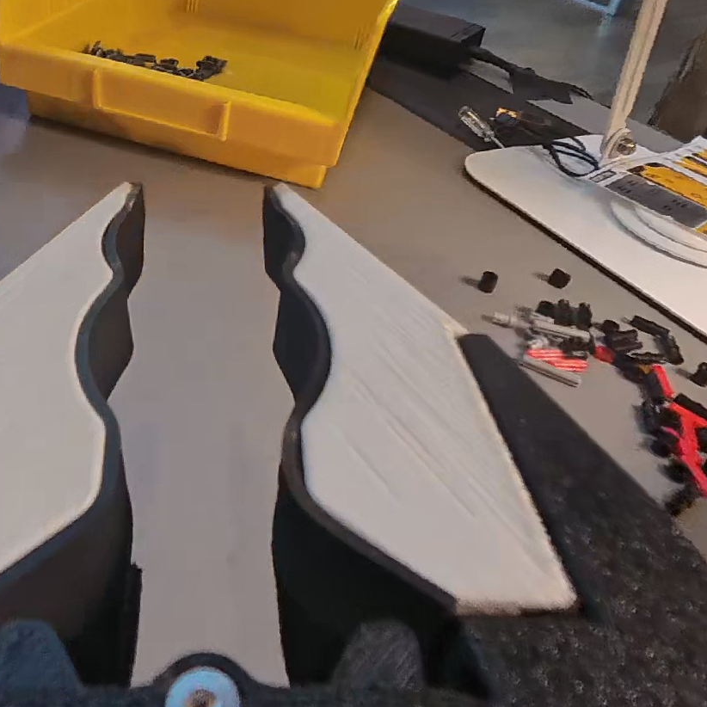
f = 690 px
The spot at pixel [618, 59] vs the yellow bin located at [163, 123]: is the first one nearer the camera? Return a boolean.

false

